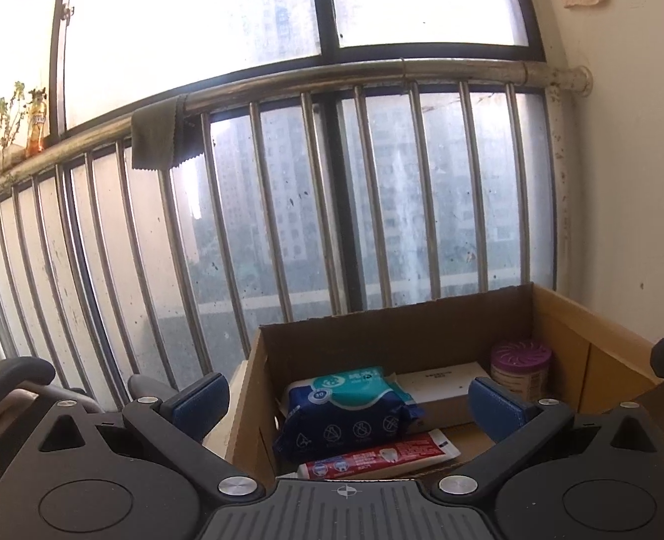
For this image, determine the depth of the surface at (231,105).
(A) 484 millimeters
(B) 786 millimeters
(B)
ok so the surface at (485,315) and the surface at (227,174), which one is further away from the camera in this shot
(A) the surface at (227,174)
(B) the surface at (485,315)
(A)
how far away is the surface at (505,38) from the surface at (485,315)
(A) 770 millimeters
(B) 1237 millimeters
(A)
2000 millimeters — is the surface at (505,38) closer than that to the camera?
(A) Yes
(B) No
(A)
